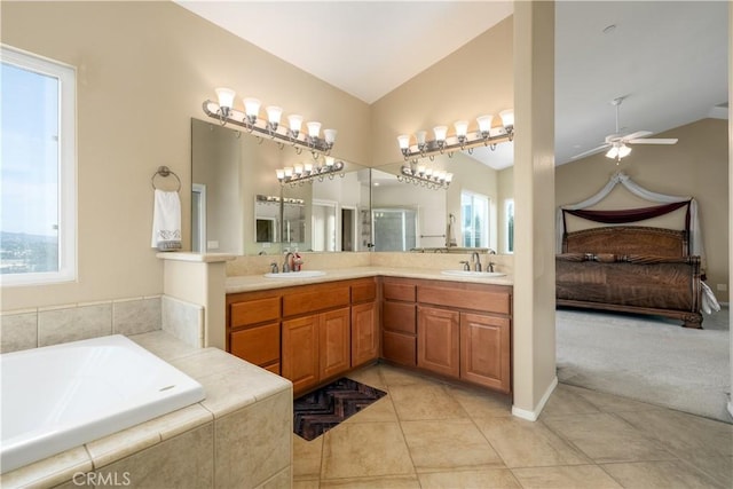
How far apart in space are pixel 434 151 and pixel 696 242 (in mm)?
5900

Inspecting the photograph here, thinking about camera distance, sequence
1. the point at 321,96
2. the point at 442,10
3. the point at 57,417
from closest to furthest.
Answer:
1. the point at 57,417
2. the point at 442,10
3. the point at 321,96

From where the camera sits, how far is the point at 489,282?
222 cm

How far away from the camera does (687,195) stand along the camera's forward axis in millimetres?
5922

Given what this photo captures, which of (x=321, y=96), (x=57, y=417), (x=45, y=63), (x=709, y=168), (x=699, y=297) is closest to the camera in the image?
(x=57, y=417)

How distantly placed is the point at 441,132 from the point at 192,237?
2.33 meters

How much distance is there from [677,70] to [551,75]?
2963mm

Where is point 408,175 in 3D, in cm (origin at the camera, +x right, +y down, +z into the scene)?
(44, -72, 336)

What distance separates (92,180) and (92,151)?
0.51 feet

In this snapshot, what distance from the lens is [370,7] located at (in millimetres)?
2367

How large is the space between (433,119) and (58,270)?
10.1 feet

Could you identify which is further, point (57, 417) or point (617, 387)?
point (617, 387)

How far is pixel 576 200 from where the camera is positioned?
7.07 m

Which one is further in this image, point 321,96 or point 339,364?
point 321,96

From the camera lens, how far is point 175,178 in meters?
2.09

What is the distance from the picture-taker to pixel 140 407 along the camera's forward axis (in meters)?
0.96

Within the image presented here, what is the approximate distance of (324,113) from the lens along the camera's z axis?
3.16 metres

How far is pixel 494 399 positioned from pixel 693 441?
1052 mm

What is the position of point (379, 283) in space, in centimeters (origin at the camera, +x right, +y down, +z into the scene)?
(12, 35, 286)

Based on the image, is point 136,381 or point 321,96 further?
point 321,96

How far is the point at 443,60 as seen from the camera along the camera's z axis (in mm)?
3148

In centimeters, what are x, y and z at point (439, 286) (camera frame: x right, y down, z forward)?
(57, 33, 250)

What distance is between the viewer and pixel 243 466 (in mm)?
1089
